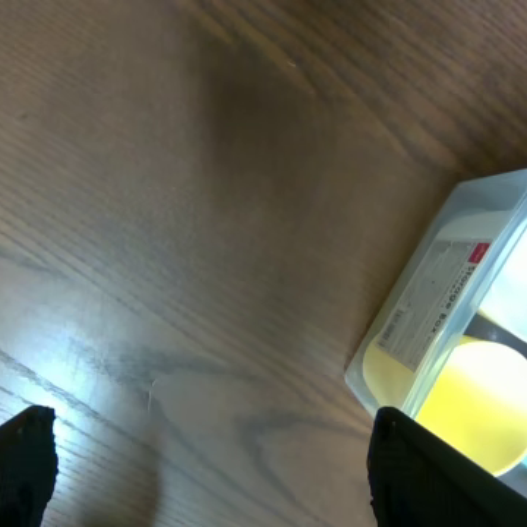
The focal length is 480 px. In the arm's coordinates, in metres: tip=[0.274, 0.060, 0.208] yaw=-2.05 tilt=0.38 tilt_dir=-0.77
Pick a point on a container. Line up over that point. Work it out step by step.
Container: pixel (425, 319)
Spot straight below the gripper: (166, 283)
Error right in the image ≈ 0.140 m
Error up in the image ≈ -0.012 m
Image right, in the arm's axes = (cos(yaw), sin(yaw)) = (cos(-2.05), sin(-2.05)) = (-0.461, -0.887)
Image up, in the arm's axes = (-sin(yaw), cos(yaw)) = (0.887, -0.461)
Move = error right × image right + error up × image up = 0.140 × (-0.461, -0.887) + (-0.012) × (0.887, -0.461) = (-0.075, -0.119) m
Target = tip + move = (0.274, 0.060) + (-0.075, -0.119) = (0.199, -0.059) m
Distance to move = √((-0.075)² + (-0.119)²) = 0.141 m
Lined up to begin with (within 0.02 m)? 0.141 ≥ 0.02, so no
